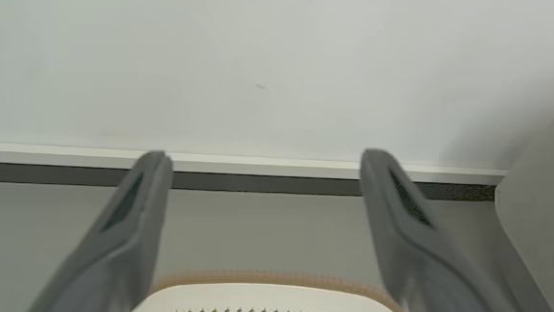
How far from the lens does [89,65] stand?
0.569 meters

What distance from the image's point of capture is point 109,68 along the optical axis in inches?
22.65

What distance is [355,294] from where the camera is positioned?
49.1cm

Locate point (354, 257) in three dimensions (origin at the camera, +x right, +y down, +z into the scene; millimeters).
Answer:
(114, 149, 715)

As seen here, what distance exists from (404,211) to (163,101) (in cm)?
56.9

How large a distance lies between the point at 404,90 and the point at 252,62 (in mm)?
226

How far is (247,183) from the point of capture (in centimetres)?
75.1

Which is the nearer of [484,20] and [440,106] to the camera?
[484,20]

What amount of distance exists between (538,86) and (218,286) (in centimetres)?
55.4

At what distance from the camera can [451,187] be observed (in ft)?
2.725

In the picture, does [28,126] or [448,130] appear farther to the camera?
[448,130]

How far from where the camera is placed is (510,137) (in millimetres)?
774

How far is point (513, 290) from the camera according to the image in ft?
2.189

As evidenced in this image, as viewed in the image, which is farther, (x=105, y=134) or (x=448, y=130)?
(x=448, y=130)

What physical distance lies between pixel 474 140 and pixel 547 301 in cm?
26.9

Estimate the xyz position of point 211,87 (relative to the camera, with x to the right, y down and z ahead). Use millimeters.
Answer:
(-87, -91, 620)

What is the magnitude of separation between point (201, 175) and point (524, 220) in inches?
17.72

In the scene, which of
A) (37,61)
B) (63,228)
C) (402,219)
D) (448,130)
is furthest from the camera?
(448,130)

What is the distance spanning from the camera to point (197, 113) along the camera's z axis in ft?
2.122

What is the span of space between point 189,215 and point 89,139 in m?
0.182

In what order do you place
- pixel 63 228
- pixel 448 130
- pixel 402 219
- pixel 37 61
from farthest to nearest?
pixel 448 130
pixel 63 228
pixel 37 61
pixel 402 219

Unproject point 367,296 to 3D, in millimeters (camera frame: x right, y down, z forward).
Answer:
(91, 141, 489)

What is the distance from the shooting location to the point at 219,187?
0.746 metres
